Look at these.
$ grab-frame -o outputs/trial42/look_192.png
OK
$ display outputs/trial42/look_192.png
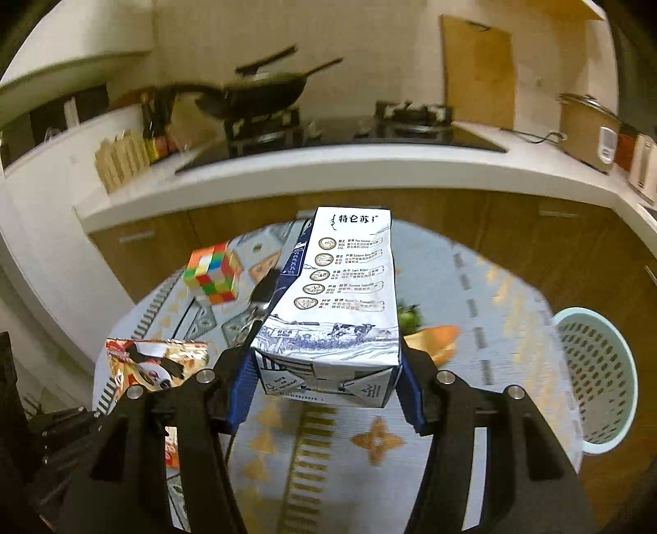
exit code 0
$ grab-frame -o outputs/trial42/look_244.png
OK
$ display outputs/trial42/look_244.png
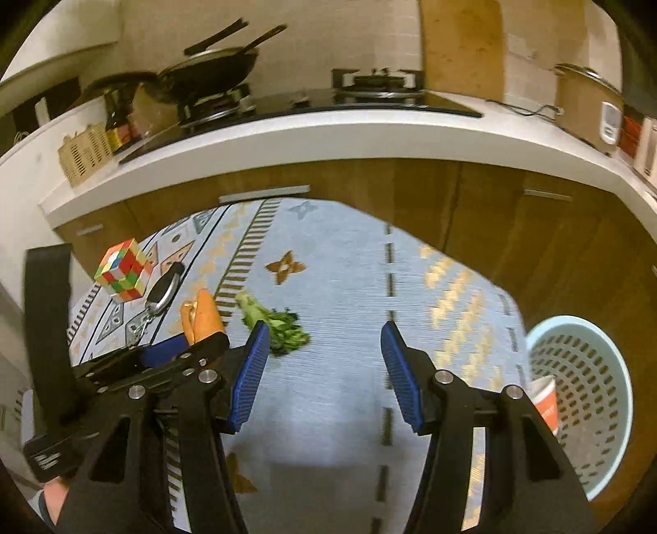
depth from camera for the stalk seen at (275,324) The depth is 7.3 inches.
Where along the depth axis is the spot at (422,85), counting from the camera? It's about 18.2 inches away.
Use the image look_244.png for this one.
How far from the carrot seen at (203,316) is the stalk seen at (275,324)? Just about 2.4 inches.
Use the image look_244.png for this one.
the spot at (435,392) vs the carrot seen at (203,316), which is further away The carrot seen at (203,316) sits farther back.
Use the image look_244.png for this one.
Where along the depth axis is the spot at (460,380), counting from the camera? Around 2.8 inches.
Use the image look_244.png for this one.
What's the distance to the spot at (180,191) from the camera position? Its depth is about 13.9 inches.
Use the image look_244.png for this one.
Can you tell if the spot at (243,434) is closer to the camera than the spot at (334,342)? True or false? true
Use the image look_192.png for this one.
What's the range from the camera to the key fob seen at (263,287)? 12.1 inches, roughly.
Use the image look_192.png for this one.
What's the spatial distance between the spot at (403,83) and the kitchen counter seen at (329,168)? About 25.8 inches.
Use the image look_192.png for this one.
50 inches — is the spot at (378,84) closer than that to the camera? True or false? true
